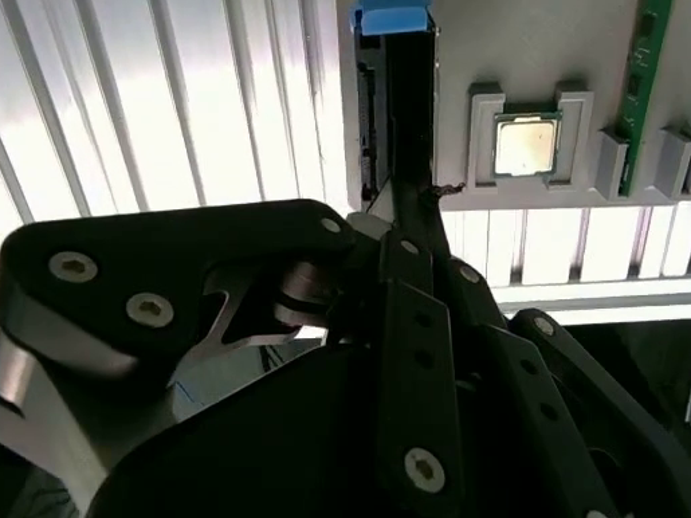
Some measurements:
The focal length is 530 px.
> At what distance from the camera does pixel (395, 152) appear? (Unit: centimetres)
about 15.4 cm
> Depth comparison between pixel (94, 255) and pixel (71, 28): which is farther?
pixel (71, 28)
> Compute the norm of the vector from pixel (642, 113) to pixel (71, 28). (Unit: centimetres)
about 30.5 cm
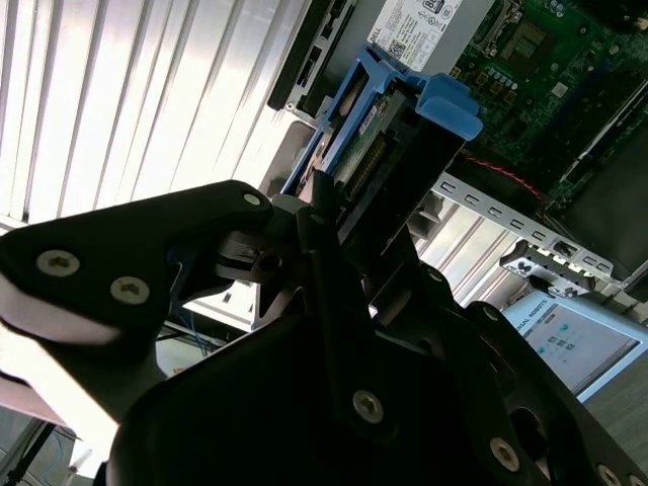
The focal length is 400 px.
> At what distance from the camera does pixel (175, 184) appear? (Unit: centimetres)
about 48.4 cm
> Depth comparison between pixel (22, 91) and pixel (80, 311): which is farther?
pixel (22, 91)
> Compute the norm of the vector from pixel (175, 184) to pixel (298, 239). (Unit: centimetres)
about 41.9 cm
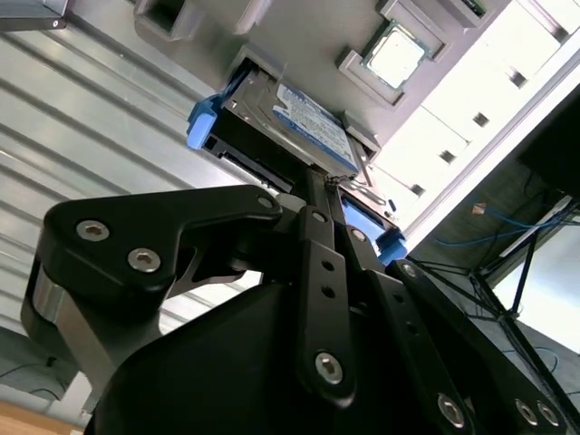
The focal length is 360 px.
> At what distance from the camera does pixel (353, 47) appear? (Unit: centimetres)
about 27.0 cm
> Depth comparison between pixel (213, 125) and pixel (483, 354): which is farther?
pixel (213, 125)
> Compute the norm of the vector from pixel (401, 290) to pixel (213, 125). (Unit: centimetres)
about 10.2 cm
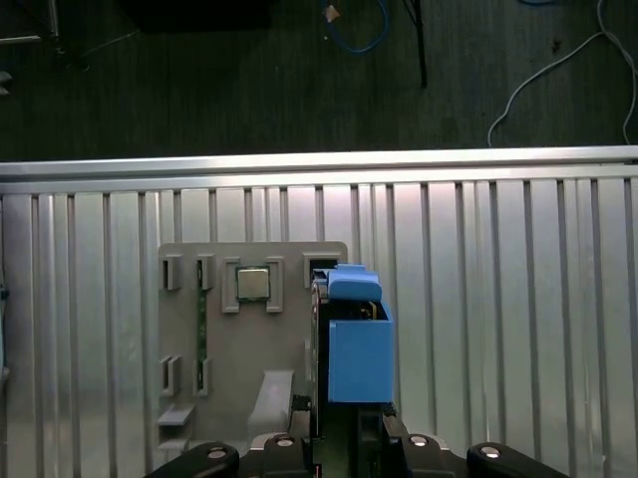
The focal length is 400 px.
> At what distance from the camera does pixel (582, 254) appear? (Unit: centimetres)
about 44.7 cm
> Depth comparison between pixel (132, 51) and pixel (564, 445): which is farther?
pixel (132, 51)
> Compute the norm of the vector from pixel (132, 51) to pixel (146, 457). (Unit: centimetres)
about 124.1 cm
